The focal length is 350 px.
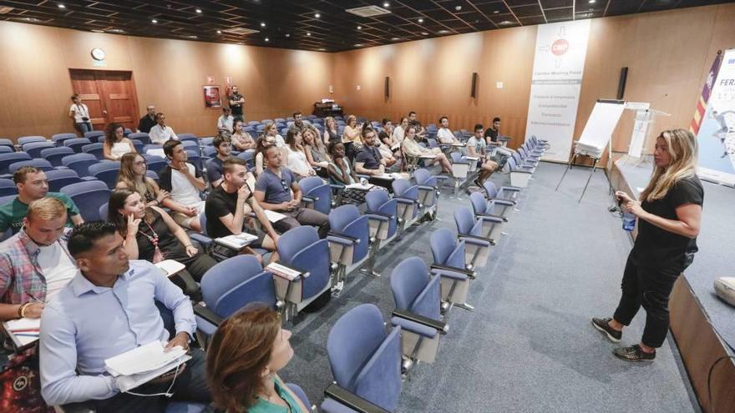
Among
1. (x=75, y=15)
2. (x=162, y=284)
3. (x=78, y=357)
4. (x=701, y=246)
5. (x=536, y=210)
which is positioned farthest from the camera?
(x=75, y=15)

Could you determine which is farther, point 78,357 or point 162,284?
point 162,284

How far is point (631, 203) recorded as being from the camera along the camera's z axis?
241cm

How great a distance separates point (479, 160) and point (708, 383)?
622 centimetres

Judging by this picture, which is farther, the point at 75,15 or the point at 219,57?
the point at 219,57

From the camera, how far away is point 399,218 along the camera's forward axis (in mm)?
4449

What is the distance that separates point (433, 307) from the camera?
2418mm

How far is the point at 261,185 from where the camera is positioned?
13.6ft

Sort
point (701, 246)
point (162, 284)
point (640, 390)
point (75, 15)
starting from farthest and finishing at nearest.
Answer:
point (75, 15) > point (701, 246) > point (640, 390) > point (162, 284)

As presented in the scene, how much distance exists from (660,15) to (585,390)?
33.3ft

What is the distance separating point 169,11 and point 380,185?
6526 mm

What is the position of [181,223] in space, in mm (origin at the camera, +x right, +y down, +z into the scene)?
(-2078, 187, 3875)

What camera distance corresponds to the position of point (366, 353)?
1.84 meters

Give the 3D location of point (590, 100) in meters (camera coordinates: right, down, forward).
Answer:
(6.30, -2.99, 9.77)

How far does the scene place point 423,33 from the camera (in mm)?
11766

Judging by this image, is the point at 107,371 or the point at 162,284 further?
the point at 162,284

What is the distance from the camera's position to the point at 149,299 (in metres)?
1.86

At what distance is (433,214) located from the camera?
18.1 ft

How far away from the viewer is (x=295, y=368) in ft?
8.38

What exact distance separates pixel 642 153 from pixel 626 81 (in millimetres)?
2397

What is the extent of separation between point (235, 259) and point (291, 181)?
2226 millimetres

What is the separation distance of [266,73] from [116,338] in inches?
587

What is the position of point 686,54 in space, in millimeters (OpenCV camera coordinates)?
(7606, -3619, 8250)
